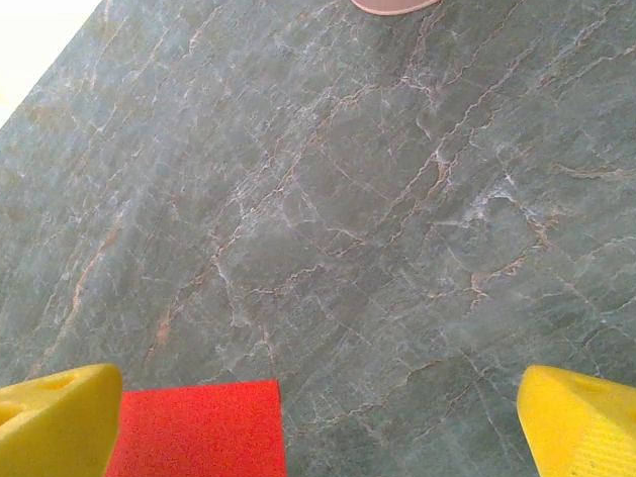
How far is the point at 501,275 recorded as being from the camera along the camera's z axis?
15.3 centimetres

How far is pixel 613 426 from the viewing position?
6.4cm

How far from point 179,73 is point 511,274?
0.265 metres

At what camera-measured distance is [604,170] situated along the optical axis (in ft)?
0.461

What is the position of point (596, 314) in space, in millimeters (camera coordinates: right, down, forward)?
(96, 26, 135)

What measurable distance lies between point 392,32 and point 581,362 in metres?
0.169

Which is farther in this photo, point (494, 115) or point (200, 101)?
point (200, 101)

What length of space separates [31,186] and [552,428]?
0.471 metres

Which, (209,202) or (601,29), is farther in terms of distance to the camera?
(209,202)

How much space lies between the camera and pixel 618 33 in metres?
0.145

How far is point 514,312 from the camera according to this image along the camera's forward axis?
0.486 ft

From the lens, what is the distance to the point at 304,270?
20.3 centimetres

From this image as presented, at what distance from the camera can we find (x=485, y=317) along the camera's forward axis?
15.3 centimetres

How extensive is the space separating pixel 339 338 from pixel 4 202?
432mm

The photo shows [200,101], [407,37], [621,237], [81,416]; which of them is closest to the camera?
[81,416]

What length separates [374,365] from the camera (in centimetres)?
17.4

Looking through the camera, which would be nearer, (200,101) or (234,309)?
(234,309)

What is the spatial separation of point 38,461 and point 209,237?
0.595 feet

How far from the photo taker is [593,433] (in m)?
0.069

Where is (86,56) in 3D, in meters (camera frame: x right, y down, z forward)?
(-0.226, -0.178, 0.382)

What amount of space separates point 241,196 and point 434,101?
4.72 inches

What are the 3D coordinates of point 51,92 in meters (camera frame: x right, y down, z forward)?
(-0.280, -0.153, 0.411)

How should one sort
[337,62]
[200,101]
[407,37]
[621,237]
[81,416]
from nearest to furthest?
[81,416] → [621,237] → [407,37] → [337,62] → [200,101]
